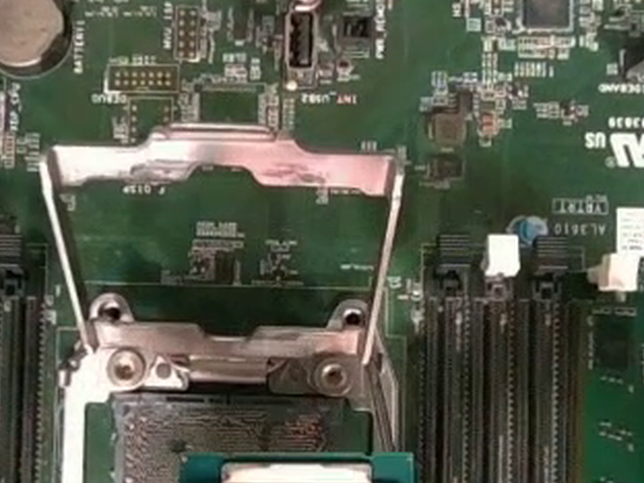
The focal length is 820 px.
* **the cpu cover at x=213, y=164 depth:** 189 millimetres
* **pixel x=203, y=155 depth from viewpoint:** 189 millimetres
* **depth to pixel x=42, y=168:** 179 millimetres
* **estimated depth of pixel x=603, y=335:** 177 millimetres
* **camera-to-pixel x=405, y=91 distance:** 194 millimetres
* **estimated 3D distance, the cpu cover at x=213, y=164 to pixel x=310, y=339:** 46 millimetres
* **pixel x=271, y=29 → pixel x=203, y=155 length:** 34 millimetres
